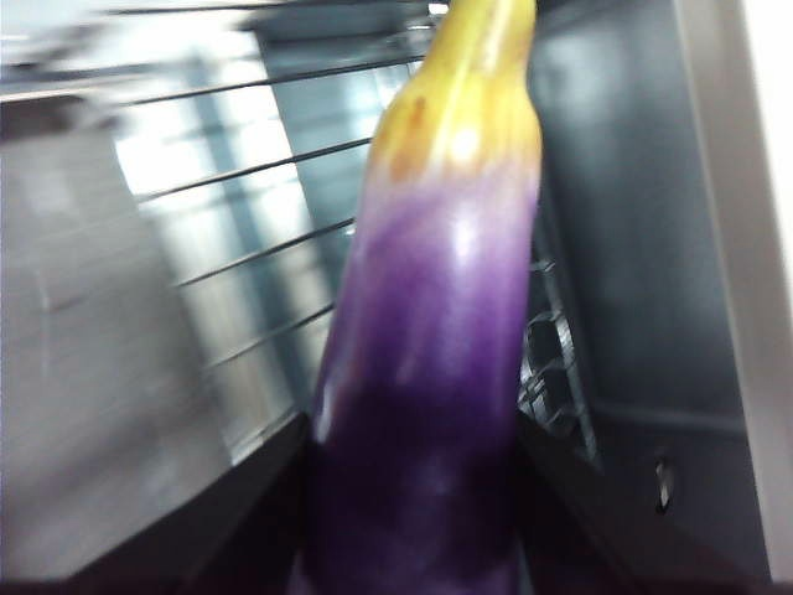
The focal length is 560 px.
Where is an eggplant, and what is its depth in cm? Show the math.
Location: (434, 372)
Edge pixels: (340, 291), (526, 304)
Size in pixels = sqrt((526 - 340)^2 + (304 - 291)^2) = 186 px
Actual size: about 3.3 cm
Distance = focal length * actual size / size in pixels = 560 * 3.3 / 186 = 9.9 cm
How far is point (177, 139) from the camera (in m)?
0.21
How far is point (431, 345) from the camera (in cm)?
9.2
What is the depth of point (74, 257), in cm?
19.3
